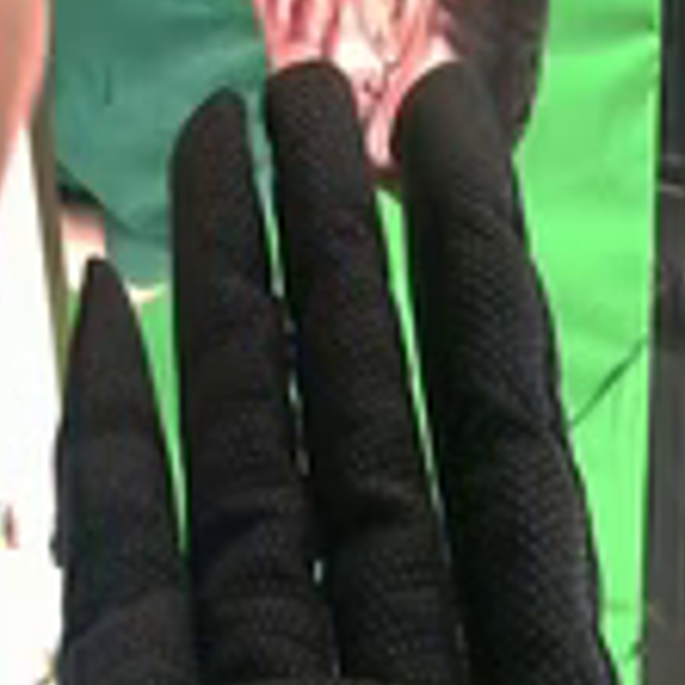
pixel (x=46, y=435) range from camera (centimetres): 42.4
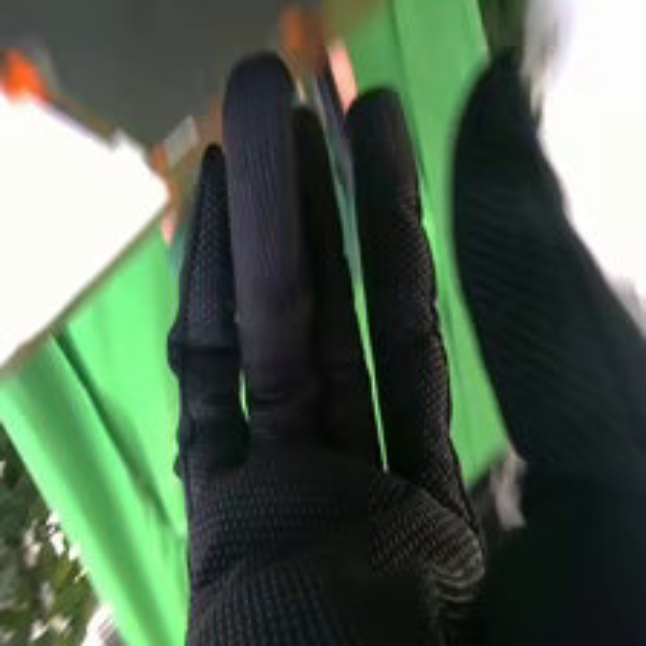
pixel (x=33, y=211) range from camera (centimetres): 15.4
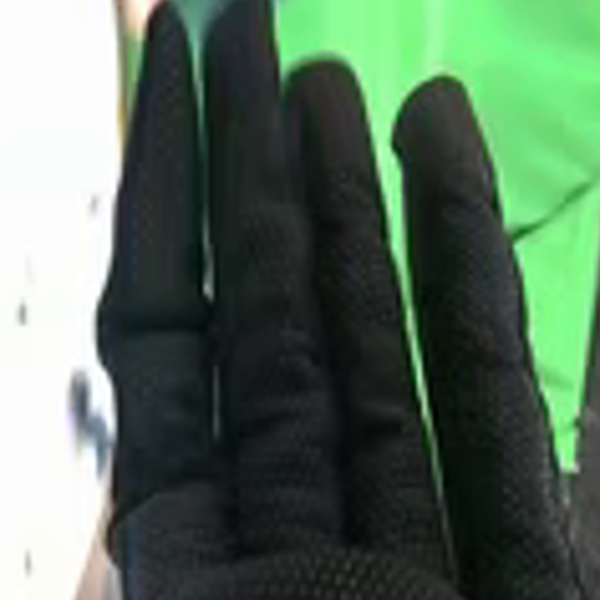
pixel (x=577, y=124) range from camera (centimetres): 150.3
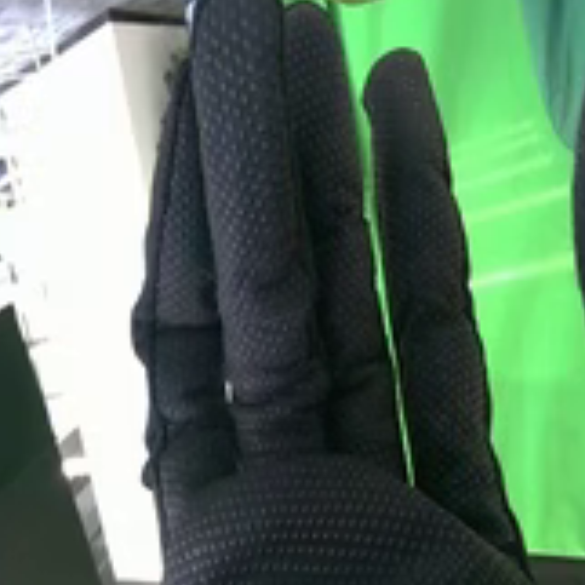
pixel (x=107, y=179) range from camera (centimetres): 234.9
